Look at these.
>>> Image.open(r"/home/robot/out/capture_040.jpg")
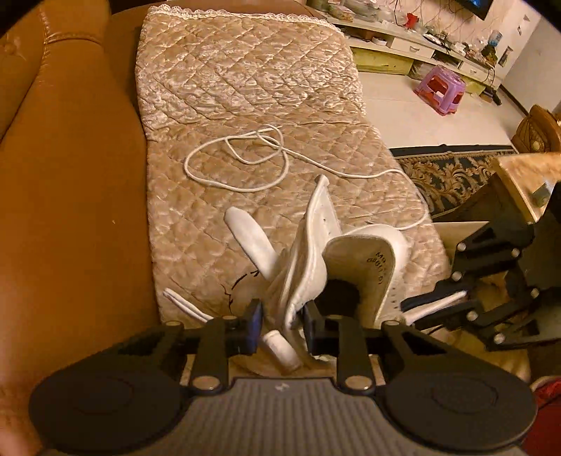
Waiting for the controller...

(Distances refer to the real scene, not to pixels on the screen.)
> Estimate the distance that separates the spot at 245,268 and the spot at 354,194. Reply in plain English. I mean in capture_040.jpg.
Around 23.2 cm.
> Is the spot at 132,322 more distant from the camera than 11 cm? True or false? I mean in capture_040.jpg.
true
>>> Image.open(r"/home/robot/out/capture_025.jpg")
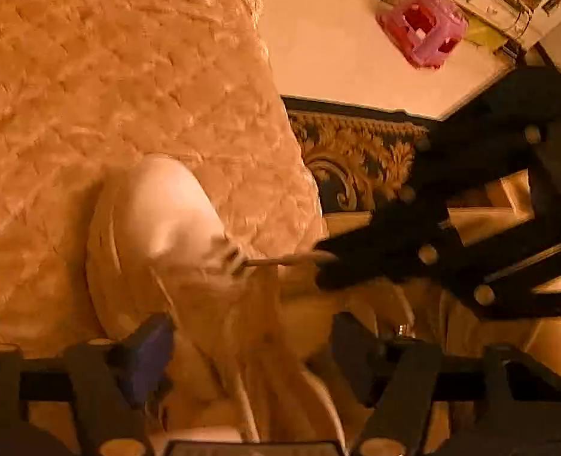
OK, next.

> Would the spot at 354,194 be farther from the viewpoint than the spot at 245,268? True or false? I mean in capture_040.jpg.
true
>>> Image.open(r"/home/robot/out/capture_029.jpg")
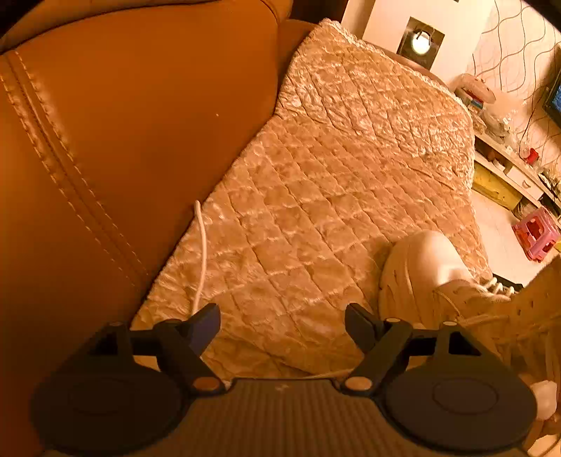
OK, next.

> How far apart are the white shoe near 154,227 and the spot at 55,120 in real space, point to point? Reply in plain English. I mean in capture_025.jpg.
Best guess: 16.6 cm.
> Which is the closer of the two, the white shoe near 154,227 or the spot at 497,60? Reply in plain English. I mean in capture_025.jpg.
The nearer one is the white shoe near 154,227.
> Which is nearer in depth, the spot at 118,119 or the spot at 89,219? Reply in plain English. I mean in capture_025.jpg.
It's the spot at 89,219.
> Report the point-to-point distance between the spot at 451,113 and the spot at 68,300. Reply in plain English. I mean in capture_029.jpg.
They're about 78.0 cm apart.
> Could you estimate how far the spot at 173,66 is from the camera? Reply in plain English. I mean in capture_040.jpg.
Approximately 39.3 cm.
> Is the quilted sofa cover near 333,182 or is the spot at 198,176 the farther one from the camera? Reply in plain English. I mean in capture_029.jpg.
The quilted sofa cover near 333,182 is further away.
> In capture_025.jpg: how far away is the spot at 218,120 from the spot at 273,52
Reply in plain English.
Roughly 90.9 cm in a straight line.
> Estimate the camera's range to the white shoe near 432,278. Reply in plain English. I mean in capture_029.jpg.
The depth is 22.6 cm.
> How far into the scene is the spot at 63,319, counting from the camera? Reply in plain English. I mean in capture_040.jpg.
About 16.5 cm from the camera.
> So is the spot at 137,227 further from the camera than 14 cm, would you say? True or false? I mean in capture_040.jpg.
true
